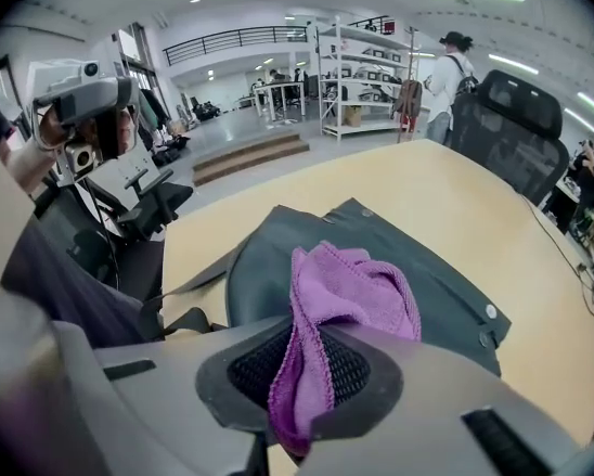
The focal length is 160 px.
[INFO] the spot at pixel (x=244, y=170) depth (cm): 226
[INFO] Euclidean the spot at pixel (x=211, y=171)–the backpack located at (x=418, y=270) (cm): 264
[INFO] farther item, the backpack located at (x=418, y=270) vs the cloth located at (x=341, y=303): backpack
